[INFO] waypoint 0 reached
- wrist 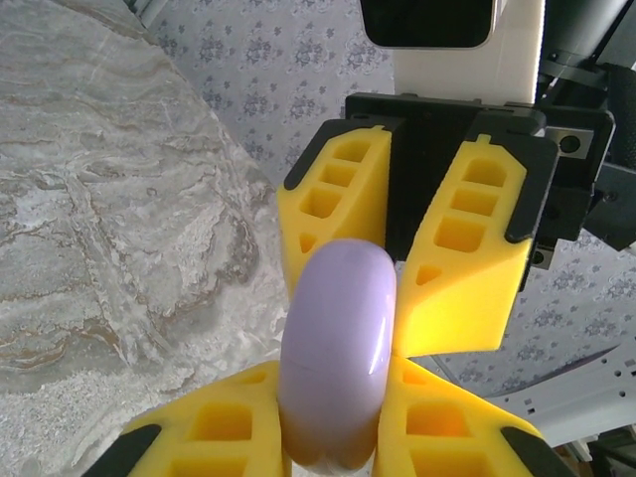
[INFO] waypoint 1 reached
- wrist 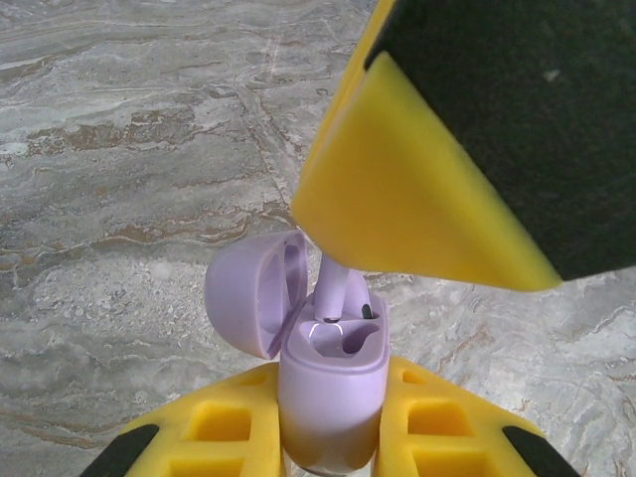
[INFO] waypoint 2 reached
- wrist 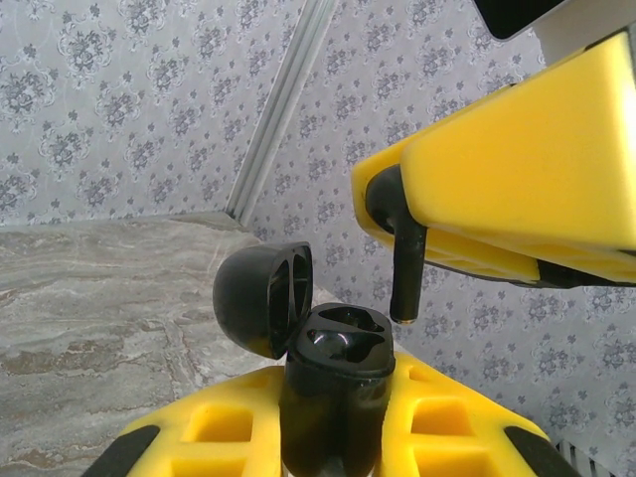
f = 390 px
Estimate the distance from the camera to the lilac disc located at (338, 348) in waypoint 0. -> 0.063m
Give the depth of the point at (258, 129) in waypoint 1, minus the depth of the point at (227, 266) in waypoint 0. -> -0.136m
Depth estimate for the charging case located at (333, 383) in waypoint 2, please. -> 0.063m
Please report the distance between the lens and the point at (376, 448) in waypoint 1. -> 0.068m
